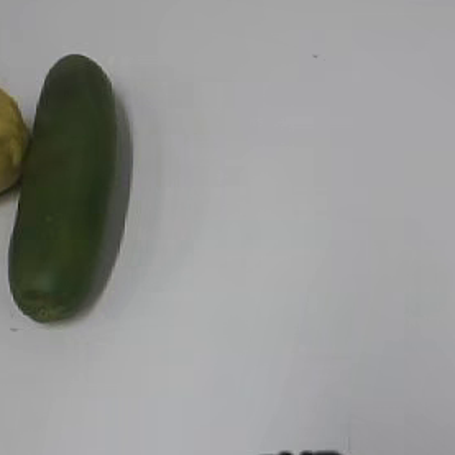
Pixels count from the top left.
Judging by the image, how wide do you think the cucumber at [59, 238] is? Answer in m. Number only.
0.045
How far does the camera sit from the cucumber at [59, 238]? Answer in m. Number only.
0.384
